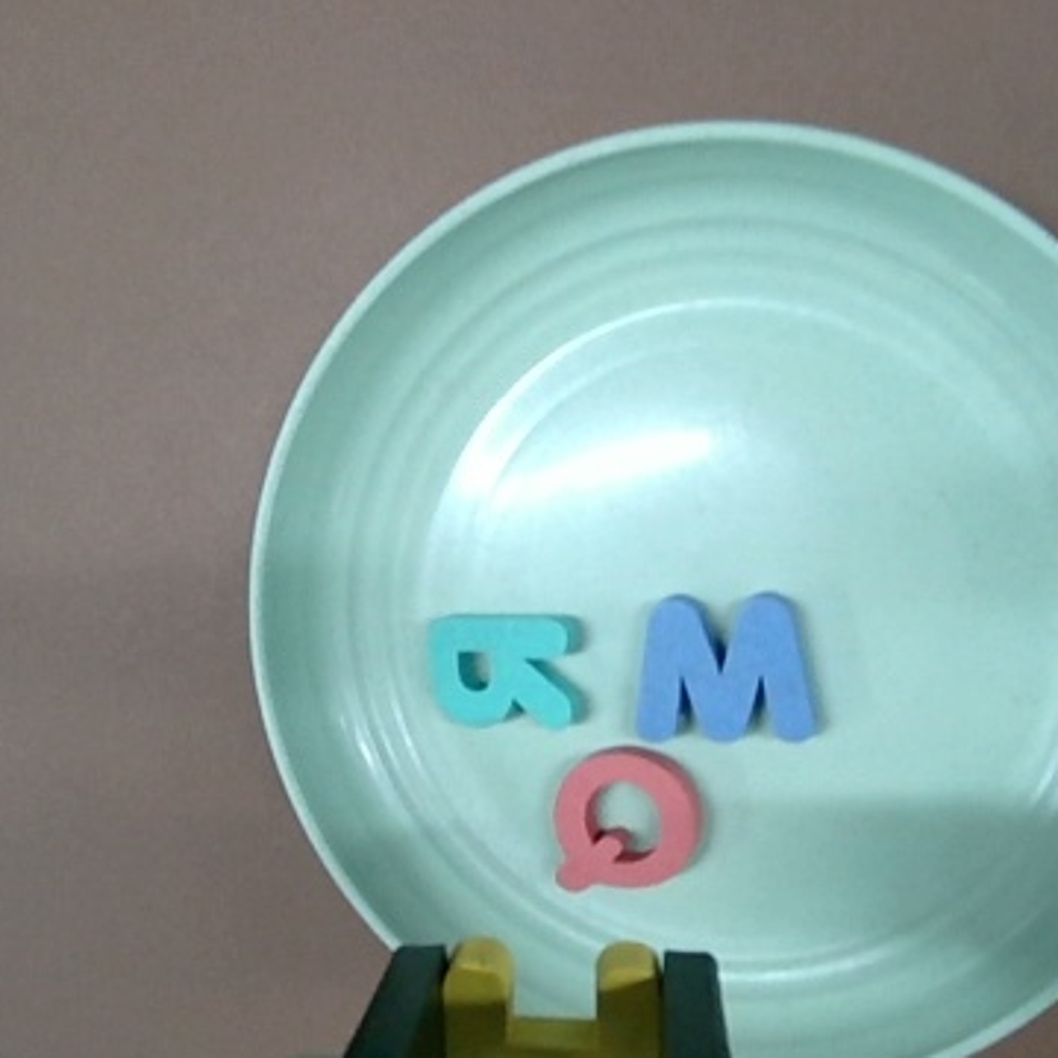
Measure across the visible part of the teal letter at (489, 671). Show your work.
Physical size ≈ 2.8 cm
Edges: (430, 671), (548, 671)
Size in the image = 548 - 430 = 118 px
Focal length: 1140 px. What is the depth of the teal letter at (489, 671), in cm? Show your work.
Depth = focal length · physical size / size in the image = 1140 · 2.8 / 118 = 27.1 cm
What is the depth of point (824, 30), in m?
0.232
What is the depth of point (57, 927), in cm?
30.9
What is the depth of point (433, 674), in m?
0.263
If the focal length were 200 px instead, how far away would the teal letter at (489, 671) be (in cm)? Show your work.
Depth = focal length · physical size / size in the image = 200 · 2.8 / 118 = 4.7 cm
